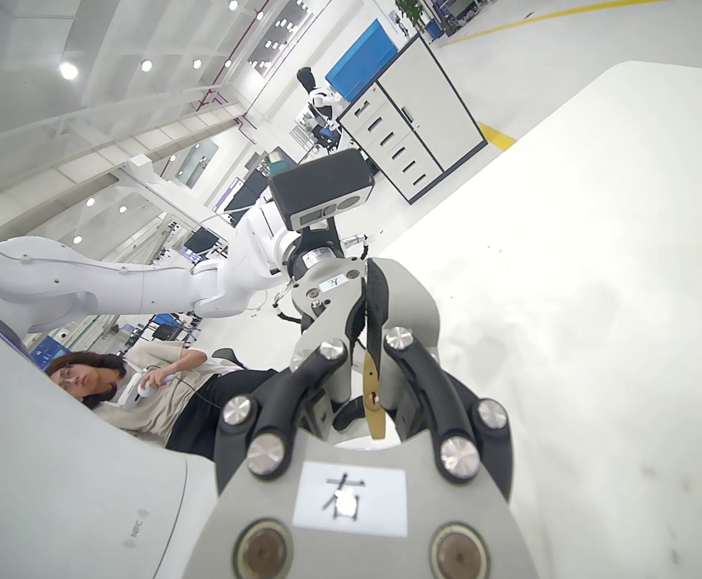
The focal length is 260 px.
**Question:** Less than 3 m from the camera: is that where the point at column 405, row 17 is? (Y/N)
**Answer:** N

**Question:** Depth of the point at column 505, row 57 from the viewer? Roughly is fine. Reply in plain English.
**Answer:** 2.7 m or so.

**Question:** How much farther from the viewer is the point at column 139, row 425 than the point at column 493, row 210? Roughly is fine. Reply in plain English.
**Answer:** 0.6 m behind.

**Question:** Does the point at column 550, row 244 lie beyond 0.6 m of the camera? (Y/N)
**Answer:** N

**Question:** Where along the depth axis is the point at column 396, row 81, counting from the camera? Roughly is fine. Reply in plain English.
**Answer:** Somewhere near 1.7 m.

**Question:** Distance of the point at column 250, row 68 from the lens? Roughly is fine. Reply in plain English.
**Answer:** The depth is 5.6 m.

